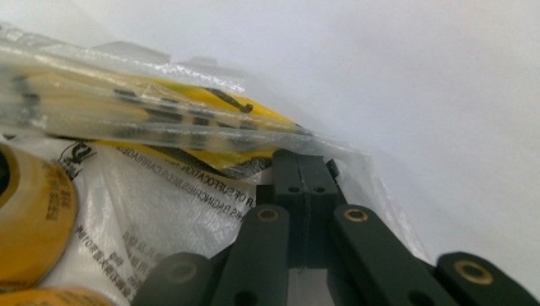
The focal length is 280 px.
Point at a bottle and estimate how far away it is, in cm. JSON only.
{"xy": [31, 217], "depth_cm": 9.5}
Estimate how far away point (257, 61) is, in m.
0.140
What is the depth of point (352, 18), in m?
0.145
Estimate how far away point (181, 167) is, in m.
0.097
